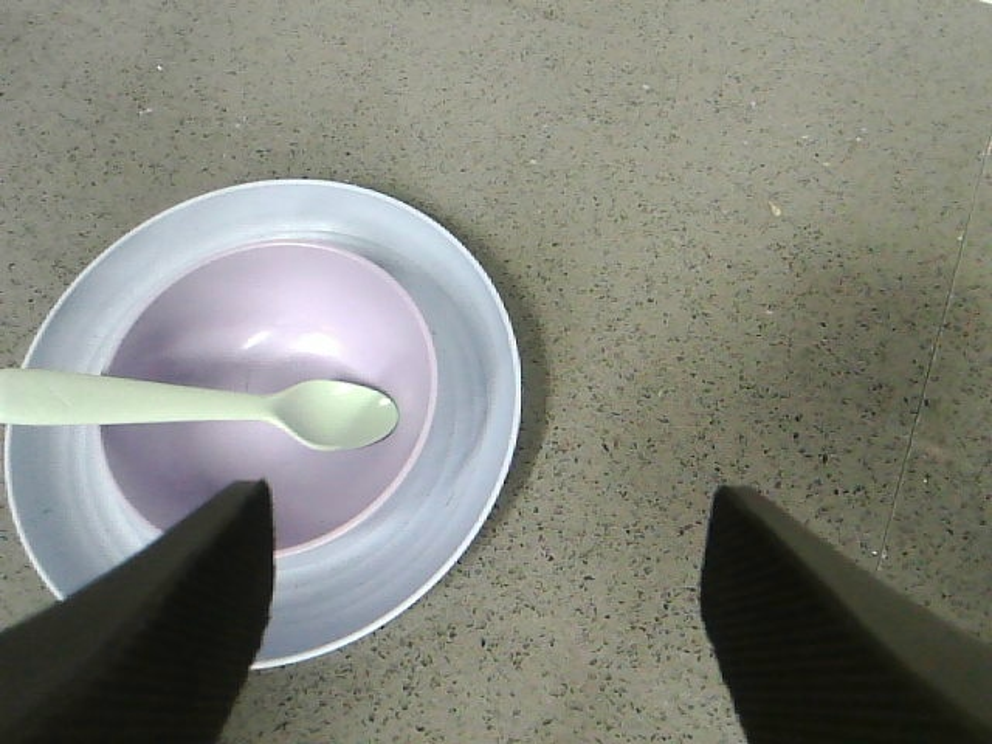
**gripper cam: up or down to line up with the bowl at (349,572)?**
down

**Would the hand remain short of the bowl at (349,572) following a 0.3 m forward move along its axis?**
no

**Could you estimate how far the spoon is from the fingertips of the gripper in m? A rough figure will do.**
0.22 m

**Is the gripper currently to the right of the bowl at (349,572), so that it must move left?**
yes

